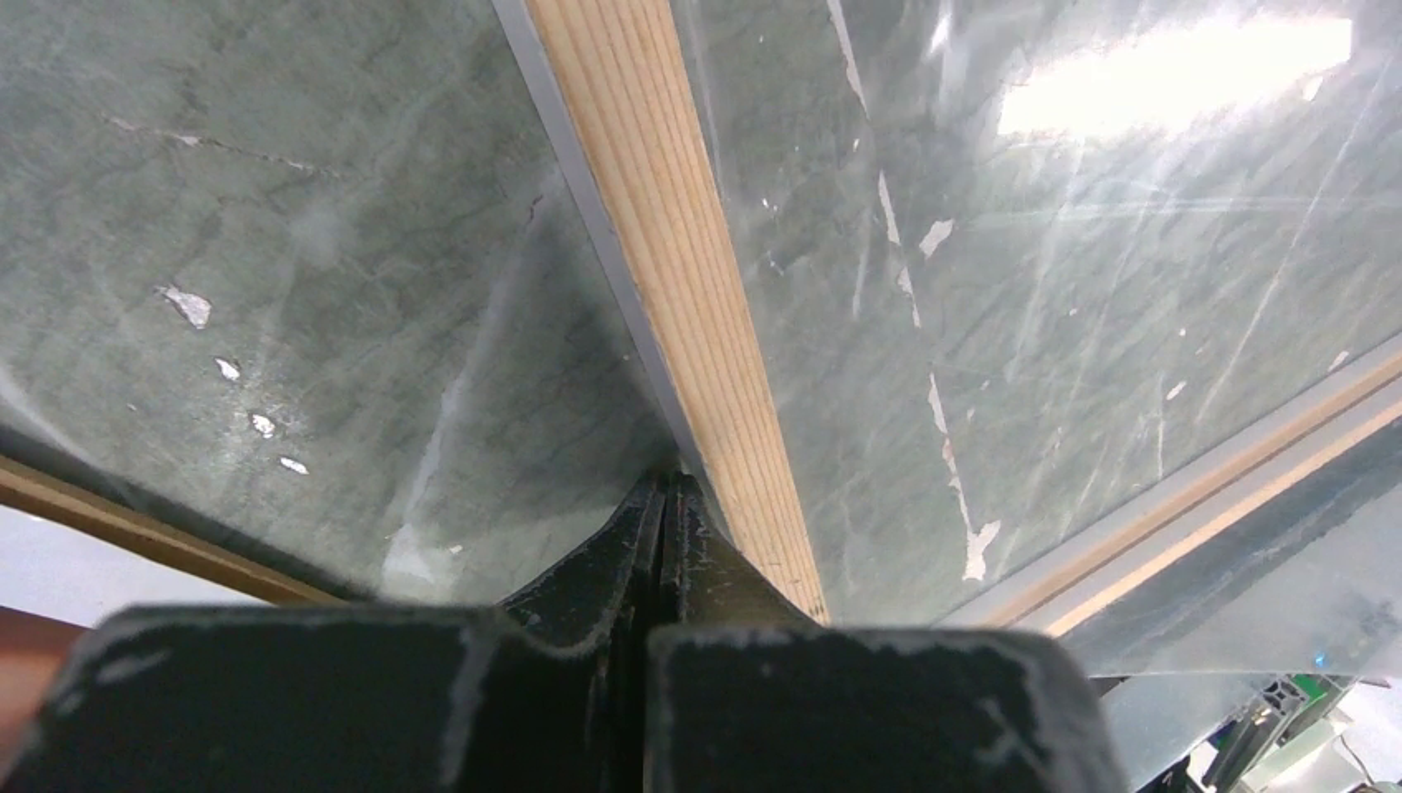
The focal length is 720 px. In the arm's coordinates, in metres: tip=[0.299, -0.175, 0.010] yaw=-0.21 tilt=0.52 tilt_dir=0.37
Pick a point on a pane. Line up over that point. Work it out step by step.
Pane: pixel (318, 362)
Where the gripper would land: (665, 477)
Error right in the picture ~ -0.055 m
Error up in the picture ~ 0.043 m
Picture right, in the arm's axes = (cos(yaw), sin(yaw)) = (cos(-0.21), sin(-0.21)) = (0.978, -0.208)
Picture up, in the arm's axes = (-sin(yaw), cos(yaw)) = (0.208, 0.978)
Move = error right * picture right + error up * picture up = -0.055 * (0.978, -0.208) + 0.043 * (0.208, 0.978) = (-0.045, 0.053) m
Goal = tip + move = (0.299, -0.175) + (-0.045, 0.053) = (0.254, -0.122) m
Distance to move = sqrt((-0.045)**2 + 0.053**2) = 0.070 m
Lined up already (within 0.02 m)? 0.070 >= 0.02, so no
